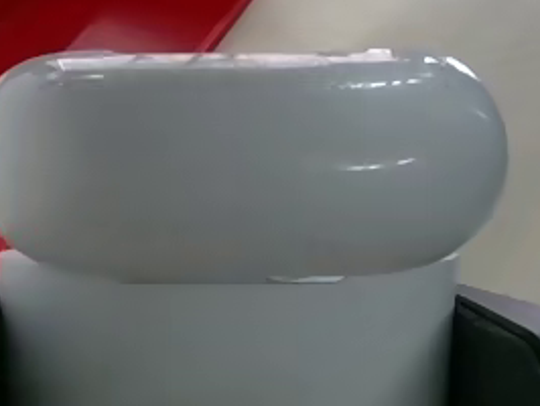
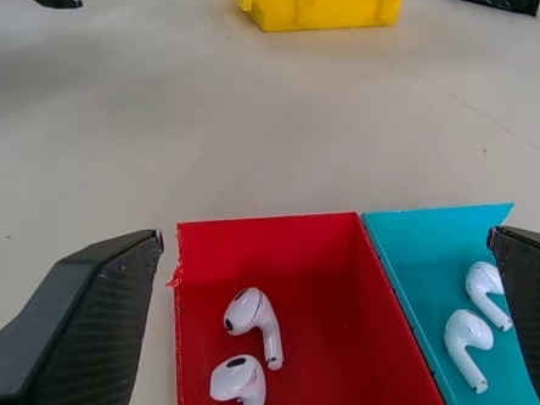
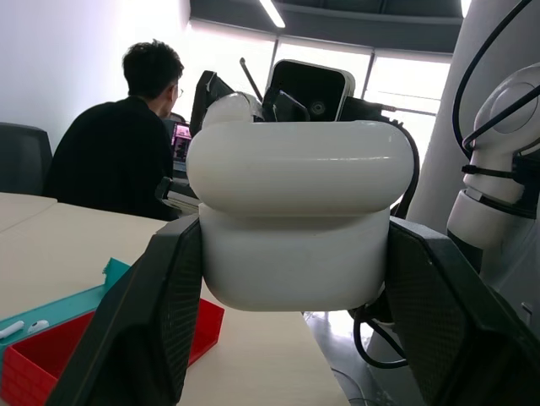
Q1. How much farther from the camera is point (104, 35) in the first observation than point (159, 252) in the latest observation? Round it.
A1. 25 cm

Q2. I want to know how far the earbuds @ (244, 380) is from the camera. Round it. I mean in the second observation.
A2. 18 cm

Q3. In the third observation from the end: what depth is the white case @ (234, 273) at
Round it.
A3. 8 cm

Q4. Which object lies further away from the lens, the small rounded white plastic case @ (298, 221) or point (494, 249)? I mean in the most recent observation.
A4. point (494, 249)

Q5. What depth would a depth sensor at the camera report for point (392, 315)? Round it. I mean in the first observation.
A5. 9 cm

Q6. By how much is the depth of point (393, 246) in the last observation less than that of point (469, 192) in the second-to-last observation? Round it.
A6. 20 cm

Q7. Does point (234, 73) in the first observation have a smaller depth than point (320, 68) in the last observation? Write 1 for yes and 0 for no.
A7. 1

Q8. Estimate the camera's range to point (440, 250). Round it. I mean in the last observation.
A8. 7 cm

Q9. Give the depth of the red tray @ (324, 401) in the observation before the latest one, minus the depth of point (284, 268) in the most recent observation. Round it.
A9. 10 cm

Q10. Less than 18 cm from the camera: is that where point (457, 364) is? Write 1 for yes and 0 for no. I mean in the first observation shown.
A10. 1

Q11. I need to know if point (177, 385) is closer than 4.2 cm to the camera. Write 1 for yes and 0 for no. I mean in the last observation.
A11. 0

